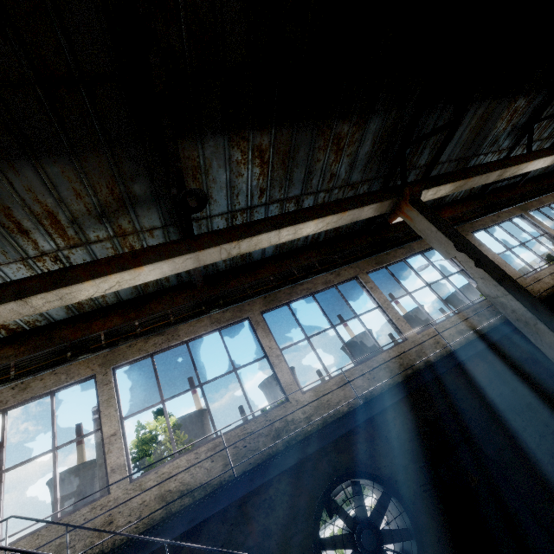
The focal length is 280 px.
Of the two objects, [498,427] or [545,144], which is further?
[545,144]

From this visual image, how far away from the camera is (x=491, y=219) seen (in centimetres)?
1245

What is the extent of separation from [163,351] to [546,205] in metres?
18.5

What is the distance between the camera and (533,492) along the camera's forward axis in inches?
248

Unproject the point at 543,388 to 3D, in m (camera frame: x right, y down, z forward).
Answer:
(7.53, 3.15, 7.84)

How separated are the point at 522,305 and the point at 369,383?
12.6 feet

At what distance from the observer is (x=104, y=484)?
9.05 metres

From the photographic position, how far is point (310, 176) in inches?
308

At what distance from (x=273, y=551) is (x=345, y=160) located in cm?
924

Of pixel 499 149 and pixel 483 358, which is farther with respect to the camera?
pixel 499 149

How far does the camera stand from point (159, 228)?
22.5 feet

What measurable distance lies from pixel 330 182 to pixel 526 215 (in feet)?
36.3

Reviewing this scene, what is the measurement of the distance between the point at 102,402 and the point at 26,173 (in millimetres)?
5026

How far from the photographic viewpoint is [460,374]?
25.7 feet

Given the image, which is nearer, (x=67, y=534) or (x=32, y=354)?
(x=67, y=534)

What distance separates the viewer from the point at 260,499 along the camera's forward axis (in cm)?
572

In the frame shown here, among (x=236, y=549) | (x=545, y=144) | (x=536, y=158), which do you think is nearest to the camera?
(x=236, y=549)

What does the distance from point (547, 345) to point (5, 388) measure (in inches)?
461

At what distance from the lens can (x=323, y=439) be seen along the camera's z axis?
4375mm

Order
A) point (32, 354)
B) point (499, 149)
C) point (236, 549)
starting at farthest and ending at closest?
point (499, 149) → point (32, 354) → point (236, 549)

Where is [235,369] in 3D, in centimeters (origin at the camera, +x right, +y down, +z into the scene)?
(-109, 244, 733)

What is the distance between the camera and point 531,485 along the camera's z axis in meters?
6.38

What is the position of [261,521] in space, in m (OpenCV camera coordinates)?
(-0.30, 4.87, 5.51)
